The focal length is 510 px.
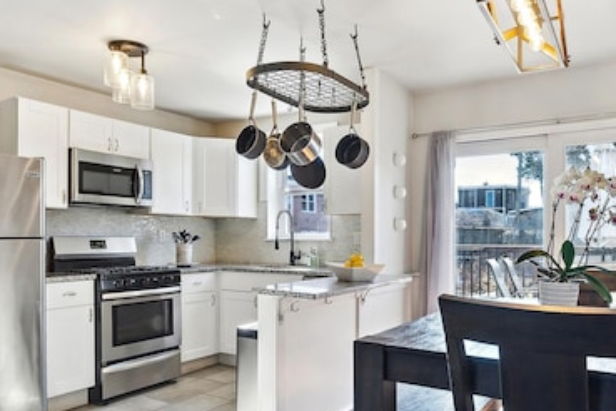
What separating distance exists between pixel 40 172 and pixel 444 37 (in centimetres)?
279

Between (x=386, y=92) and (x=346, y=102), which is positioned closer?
(x=346, y=102)

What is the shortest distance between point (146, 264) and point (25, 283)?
5.24 feet

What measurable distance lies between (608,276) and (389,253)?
6.51 feet

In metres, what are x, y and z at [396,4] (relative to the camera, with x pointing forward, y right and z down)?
(2.95, 0.49, -1.12)

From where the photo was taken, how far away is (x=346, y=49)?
3638 millimetres

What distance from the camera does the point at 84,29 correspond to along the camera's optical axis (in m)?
3.25

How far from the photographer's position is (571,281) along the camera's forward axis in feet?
5.70

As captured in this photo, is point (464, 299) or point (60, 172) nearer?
point (464, 299)

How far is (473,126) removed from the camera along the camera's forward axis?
14.3 feet

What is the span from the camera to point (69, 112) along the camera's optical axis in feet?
13.1

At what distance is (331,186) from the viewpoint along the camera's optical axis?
13.8ft

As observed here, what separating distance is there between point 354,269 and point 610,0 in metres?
2.11

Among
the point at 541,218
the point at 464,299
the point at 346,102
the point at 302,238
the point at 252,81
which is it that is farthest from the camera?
the point at 302,238

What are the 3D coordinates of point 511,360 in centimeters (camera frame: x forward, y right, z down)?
(109, 44, 34)

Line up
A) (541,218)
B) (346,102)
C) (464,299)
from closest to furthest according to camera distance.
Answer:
(464,299) < (346,102) < (541,218)

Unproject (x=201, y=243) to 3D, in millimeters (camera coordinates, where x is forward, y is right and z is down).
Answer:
(5456, -1161, 418)

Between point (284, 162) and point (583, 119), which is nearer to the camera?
point (284, 162)

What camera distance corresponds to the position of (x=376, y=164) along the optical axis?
396 centimetres

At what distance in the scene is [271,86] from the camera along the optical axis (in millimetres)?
2931

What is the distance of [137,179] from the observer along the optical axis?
4345 mm

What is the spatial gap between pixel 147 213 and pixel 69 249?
0.85 metres

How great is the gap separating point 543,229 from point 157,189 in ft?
10.9
